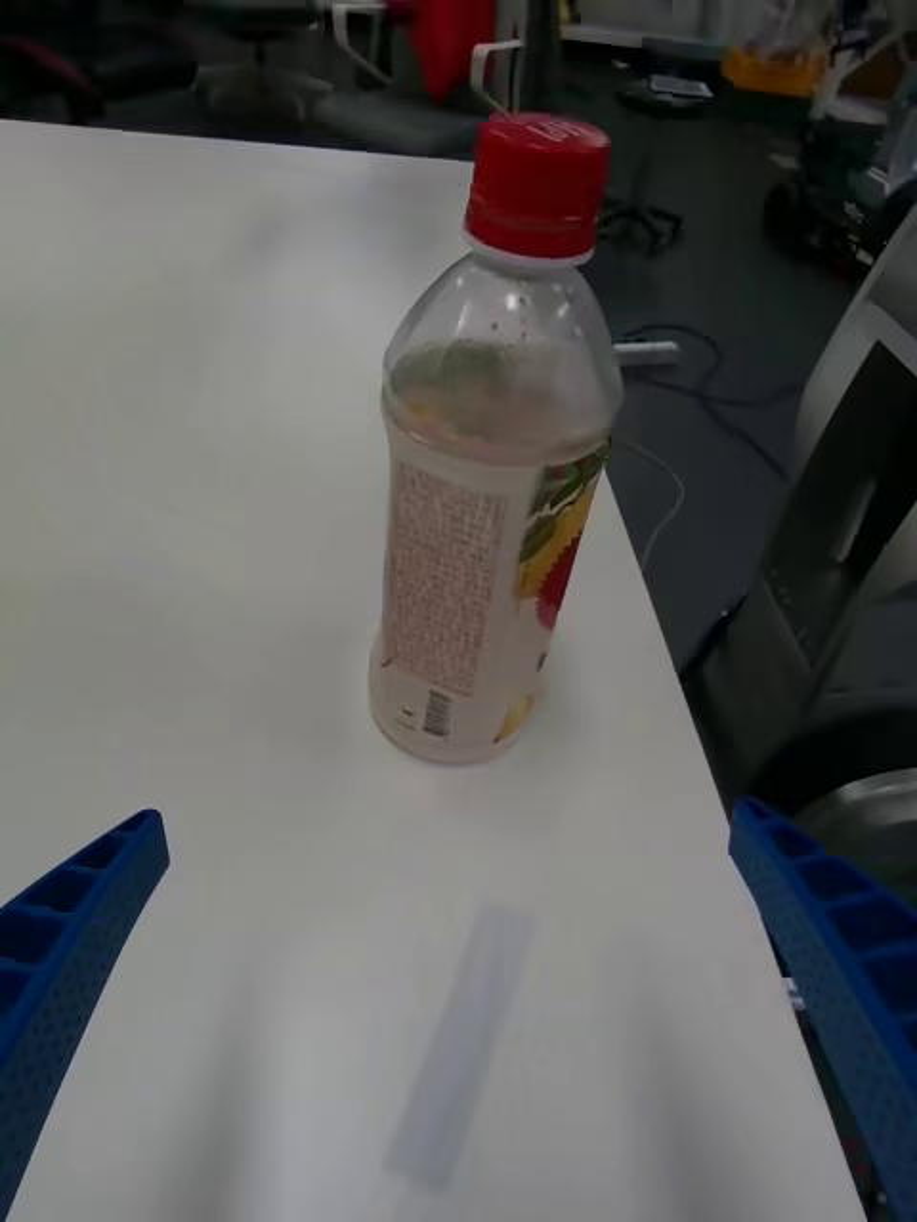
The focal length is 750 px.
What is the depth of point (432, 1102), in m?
0.214
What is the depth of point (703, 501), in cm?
179.1
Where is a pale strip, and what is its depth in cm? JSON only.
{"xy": [461, 1041], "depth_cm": 22.6}
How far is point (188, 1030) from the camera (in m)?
0.221
